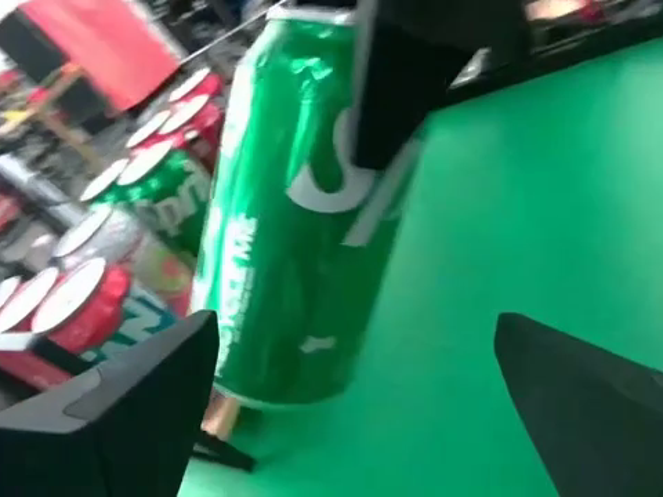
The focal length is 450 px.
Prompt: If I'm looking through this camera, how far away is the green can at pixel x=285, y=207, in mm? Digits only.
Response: 126

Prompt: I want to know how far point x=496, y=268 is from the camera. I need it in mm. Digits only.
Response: 325

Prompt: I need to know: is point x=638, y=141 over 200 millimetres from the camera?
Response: yes

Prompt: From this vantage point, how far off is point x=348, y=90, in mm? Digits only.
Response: 118

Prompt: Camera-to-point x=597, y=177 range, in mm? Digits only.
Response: 332

